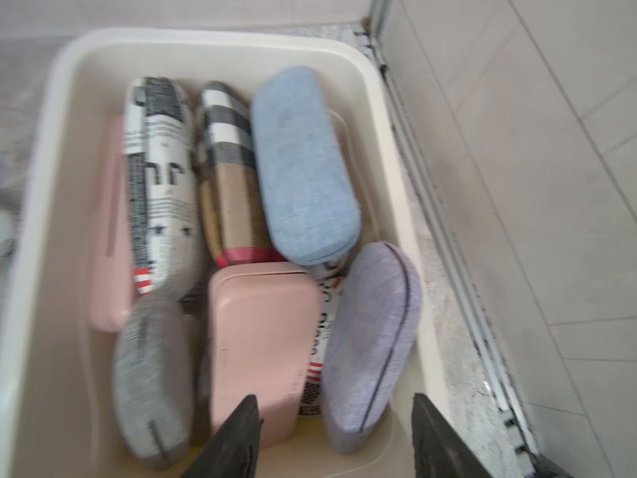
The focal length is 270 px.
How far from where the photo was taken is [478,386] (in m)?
0.323

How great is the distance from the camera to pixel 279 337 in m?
0.181

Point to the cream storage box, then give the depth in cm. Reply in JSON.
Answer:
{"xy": [56, 165], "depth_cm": 17.9}

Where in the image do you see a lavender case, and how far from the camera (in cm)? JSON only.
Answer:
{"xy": [370, 331], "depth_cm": 15.8}

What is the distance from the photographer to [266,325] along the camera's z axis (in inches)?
6.80

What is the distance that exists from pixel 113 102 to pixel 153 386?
204mm

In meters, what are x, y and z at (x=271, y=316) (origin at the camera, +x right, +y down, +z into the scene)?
(-0.030, 0.047, 0.171)

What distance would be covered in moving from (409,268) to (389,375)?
0.067m

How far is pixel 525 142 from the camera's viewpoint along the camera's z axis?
29.4cm

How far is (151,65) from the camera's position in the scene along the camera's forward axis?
0.212m

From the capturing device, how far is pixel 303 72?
0.722 ft

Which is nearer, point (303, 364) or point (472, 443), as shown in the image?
point (303, 364)

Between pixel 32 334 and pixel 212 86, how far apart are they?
188 millimetres

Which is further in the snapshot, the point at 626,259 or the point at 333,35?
the point at 333,35

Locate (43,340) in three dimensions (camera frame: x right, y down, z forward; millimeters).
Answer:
(-153, 53, 155)

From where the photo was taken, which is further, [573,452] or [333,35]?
[333,35]

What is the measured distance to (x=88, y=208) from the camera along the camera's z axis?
0.195 meters

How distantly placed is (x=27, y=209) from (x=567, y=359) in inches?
19.64

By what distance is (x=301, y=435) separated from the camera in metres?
0.243
